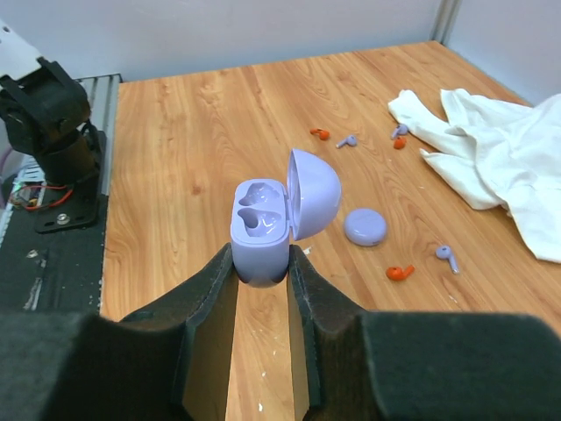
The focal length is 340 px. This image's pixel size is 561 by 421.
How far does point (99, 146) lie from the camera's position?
50.4 centimetres

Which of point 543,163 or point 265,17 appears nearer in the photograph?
point 543,163

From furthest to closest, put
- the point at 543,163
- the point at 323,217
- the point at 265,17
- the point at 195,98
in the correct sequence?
the point at 265,17 → the point at 195,98 → the point at 543,163 → the point at 323,217

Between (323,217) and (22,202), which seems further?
(22,202)

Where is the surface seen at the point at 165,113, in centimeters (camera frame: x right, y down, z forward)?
(-19.5, -16.4, 58.8)

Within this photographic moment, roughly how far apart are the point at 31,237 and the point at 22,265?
0.041 metres

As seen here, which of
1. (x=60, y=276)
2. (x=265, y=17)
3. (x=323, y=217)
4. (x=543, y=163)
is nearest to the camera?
(x=323, y=217)

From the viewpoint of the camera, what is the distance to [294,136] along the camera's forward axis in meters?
0.540

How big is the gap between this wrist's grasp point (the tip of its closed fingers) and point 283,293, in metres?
0.217

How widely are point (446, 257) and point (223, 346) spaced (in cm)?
34.2

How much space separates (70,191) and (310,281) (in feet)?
1.461

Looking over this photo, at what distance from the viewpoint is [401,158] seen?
499mm

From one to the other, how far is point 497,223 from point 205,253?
35.5cm

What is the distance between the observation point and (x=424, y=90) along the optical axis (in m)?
0.631

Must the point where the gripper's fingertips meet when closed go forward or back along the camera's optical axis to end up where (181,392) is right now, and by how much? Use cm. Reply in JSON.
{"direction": "back", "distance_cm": 8.8}

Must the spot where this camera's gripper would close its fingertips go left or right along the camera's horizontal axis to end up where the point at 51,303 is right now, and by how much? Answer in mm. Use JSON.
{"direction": "left", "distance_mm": 227}

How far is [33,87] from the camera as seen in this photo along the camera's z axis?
1.181 feet

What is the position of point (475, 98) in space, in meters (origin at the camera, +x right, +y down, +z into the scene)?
(0.317, -0.175, 0.541)

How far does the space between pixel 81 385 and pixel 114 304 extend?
357 mm

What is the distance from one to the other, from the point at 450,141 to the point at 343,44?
408mm

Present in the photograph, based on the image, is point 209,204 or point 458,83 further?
point 458,83

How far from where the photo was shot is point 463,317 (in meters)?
0.034

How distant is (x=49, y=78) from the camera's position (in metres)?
0.372

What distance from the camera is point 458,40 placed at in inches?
30.02

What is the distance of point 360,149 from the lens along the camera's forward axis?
515mm

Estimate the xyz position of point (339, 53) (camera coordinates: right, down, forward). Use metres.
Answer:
(0.135, -0.337, 0.741)

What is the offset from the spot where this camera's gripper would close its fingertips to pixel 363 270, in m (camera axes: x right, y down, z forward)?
(0.100, 0.048, 0.223)
